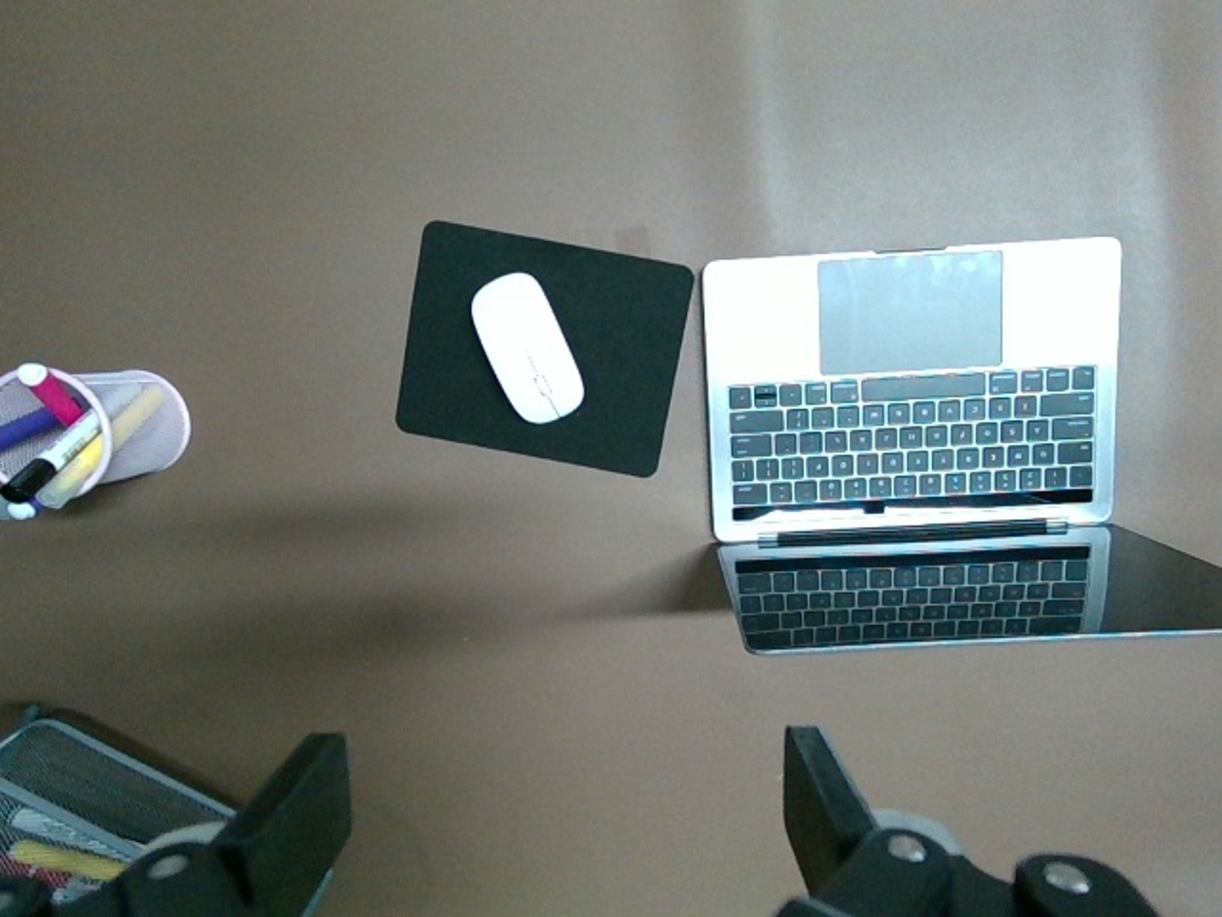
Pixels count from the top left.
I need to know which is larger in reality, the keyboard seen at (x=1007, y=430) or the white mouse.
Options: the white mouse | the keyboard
the keyboard

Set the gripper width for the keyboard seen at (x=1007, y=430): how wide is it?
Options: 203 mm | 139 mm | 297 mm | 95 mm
95 mm

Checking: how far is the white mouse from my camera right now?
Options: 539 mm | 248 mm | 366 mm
539 mm

